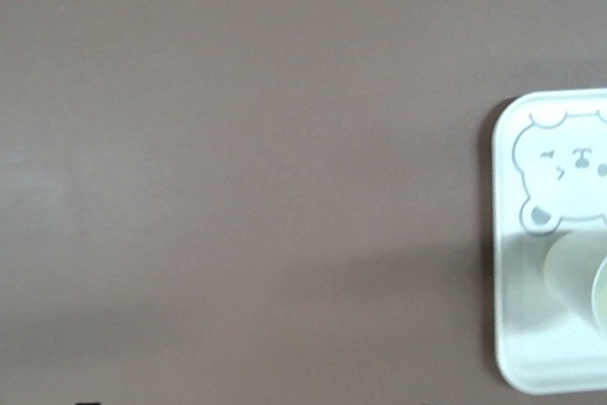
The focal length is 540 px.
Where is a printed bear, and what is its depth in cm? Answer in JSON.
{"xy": [577, 162], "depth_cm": 39.1}
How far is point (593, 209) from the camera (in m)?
0.395
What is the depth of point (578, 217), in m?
0.395
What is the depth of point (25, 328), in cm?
40.0
